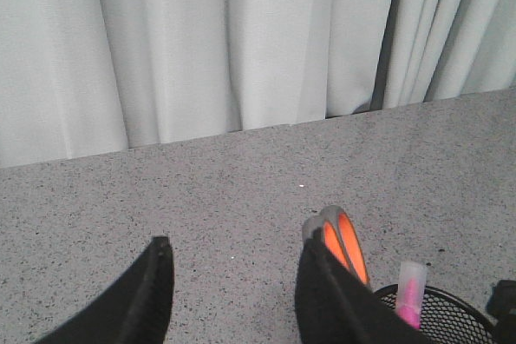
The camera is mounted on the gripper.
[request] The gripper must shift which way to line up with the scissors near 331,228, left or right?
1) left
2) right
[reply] 2
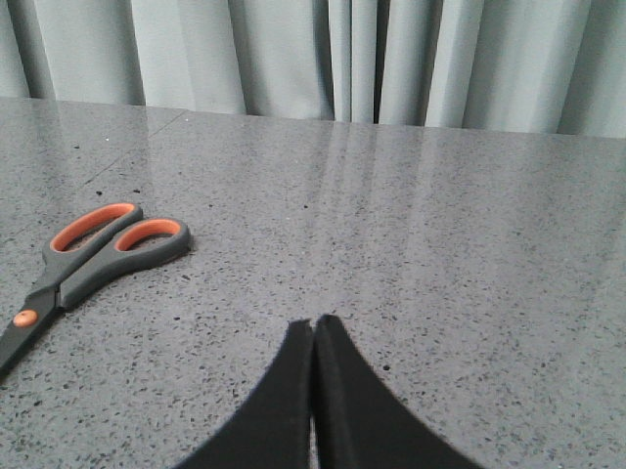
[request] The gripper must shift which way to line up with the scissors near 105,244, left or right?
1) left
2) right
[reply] 1
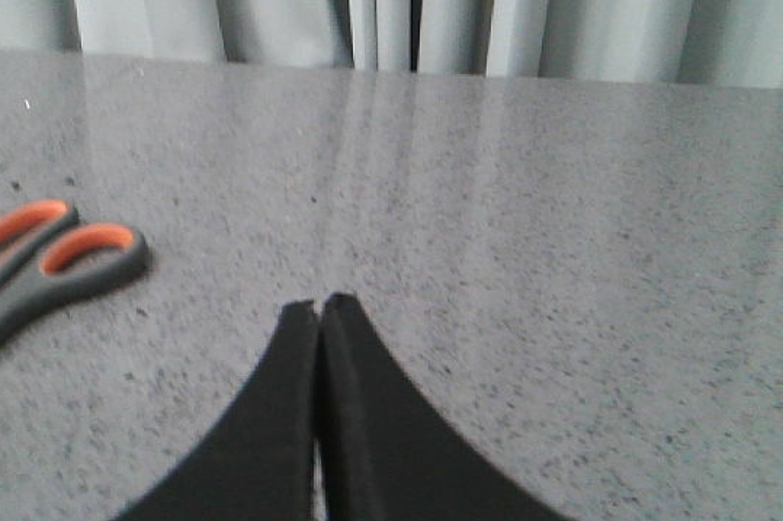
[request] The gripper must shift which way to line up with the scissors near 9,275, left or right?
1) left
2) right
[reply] 1
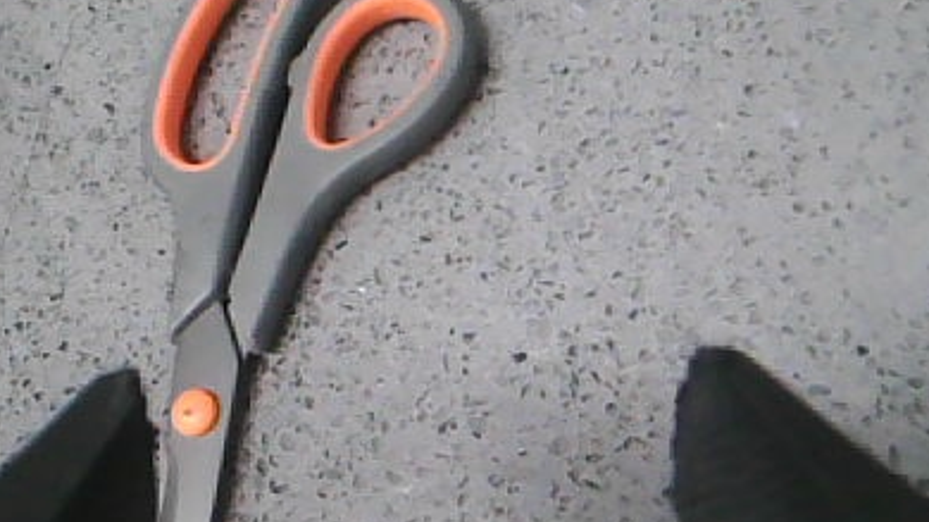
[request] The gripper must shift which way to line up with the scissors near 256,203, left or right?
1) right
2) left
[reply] 2
